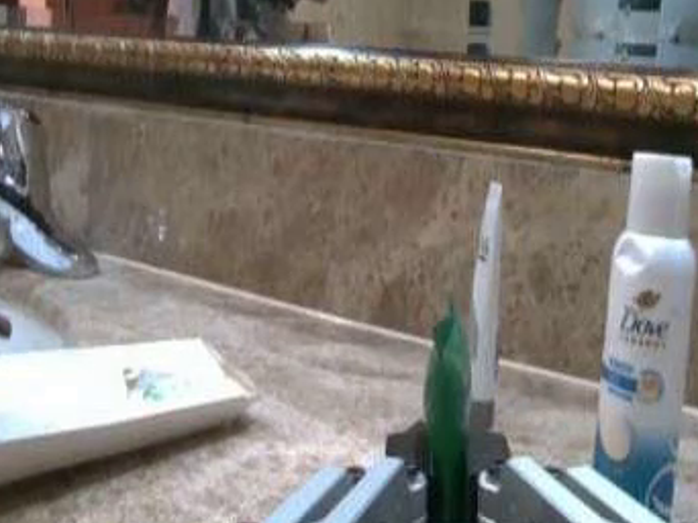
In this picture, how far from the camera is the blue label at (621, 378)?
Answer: 299 millimetres.
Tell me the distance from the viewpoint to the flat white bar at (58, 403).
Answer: 324 millimetres.
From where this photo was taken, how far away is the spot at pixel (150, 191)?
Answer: 705 millimetres.
